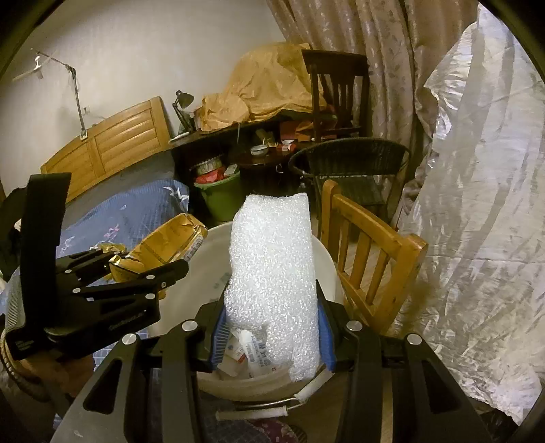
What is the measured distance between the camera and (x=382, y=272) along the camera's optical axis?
33.0 cm

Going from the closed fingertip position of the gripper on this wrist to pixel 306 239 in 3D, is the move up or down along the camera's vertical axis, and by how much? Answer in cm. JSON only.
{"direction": "up", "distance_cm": 3.2}

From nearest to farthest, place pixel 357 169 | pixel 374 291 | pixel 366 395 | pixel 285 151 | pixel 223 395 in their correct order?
pixel 366 395 < pixel 223 395 < pixel 374 291 < pixel 357 169 < pixel 285 151

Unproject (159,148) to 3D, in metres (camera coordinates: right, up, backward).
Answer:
(-1.000, 0.748, -1.561)

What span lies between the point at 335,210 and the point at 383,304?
208 millimetres

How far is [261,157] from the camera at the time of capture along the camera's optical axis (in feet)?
3.293

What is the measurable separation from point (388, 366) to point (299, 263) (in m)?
0.077

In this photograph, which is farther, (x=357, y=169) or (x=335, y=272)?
(x=357, y=169)

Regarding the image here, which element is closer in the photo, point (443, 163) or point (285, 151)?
point (443, 163)

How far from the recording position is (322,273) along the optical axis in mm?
262

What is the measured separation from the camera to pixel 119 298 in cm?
10.3

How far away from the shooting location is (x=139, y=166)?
4.335ft

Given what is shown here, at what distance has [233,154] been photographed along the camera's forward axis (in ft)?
4.383

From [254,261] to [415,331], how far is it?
456 mm

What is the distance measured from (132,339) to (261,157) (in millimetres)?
1033

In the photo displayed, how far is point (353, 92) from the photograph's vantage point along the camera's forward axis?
91.5 centimetres

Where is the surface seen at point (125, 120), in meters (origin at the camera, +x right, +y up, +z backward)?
(-1.310, 0.995, -1.320)

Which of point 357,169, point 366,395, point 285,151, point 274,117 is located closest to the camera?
point 366,395

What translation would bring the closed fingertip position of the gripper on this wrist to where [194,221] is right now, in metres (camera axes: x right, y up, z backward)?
(-0.084, 0.048, -0.083)

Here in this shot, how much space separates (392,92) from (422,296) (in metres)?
0.886

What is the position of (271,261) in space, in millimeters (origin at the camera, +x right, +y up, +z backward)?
(0, -18, -125)

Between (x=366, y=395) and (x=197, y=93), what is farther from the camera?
(x=197, y=93)

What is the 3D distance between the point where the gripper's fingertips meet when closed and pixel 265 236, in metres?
0.035

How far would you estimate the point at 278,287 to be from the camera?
0.114 meters

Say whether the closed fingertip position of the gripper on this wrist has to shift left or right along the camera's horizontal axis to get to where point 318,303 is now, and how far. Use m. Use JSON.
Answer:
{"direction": "right", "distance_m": 0.023}

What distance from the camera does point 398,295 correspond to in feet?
0.910

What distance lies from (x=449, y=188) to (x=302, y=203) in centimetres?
25.7
